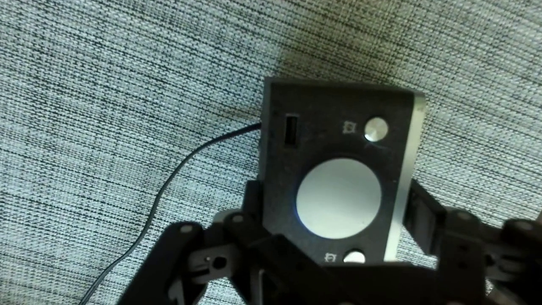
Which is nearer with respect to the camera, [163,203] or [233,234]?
[233,234]

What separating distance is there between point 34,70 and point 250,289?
0.592 ft

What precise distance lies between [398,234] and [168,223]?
14.9 cm

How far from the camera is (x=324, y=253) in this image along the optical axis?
0.151 m

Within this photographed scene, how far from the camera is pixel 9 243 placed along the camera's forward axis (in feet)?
0.699

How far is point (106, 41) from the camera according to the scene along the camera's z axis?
0.591ft

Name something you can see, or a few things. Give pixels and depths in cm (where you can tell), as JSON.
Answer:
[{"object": "thin cord", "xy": [164, 187]}, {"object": "speaker", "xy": [277, 169], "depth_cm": 14.3}]

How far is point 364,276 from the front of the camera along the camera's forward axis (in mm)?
91

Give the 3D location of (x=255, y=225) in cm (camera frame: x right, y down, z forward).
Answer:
(-0.7, 2.6, 11.5)

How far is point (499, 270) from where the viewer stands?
11.5 centimetres

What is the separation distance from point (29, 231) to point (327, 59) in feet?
0.747

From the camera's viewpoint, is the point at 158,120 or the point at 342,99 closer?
the point at 342,99

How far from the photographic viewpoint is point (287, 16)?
18.0 cm

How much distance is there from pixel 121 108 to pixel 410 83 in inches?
7.09

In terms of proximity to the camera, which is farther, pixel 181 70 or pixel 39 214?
pixel 39 214

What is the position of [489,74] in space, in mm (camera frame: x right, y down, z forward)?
(136, -50, 195)

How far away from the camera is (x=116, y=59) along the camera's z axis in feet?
0.602

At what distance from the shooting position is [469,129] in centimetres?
20.4
